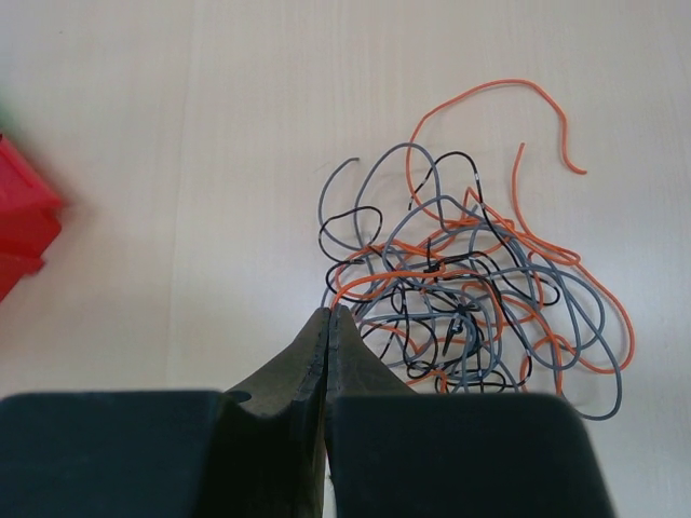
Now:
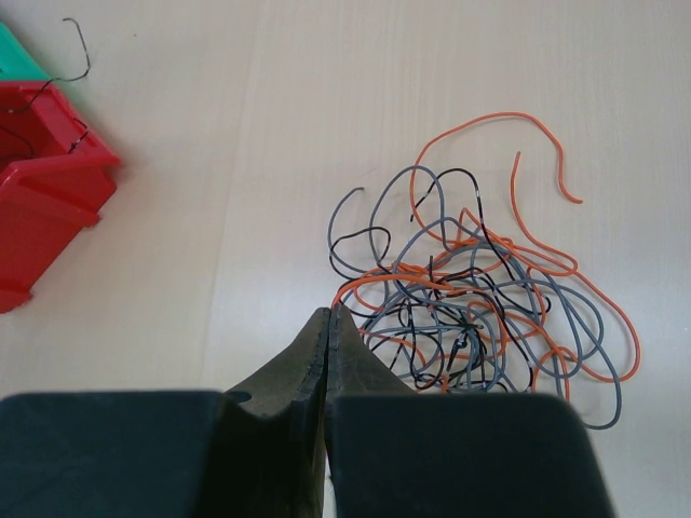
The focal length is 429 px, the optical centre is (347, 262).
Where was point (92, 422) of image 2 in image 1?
on the gripper
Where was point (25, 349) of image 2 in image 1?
out of view
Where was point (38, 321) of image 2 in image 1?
out of view
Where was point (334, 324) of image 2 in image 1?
on the gripper
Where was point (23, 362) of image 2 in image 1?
out of view
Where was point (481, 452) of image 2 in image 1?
on the gripper
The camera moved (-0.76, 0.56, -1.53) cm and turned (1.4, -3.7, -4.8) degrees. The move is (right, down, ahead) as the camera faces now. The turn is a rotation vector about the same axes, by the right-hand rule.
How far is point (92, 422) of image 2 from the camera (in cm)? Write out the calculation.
In image 1: it moves with the camera, so can't triangulate
Depth ~ 3.3 cm
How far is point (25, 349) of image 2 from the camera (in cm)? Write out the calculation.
In image 1: out of view, so can't triangulate
Depth ~ 34.2 cm
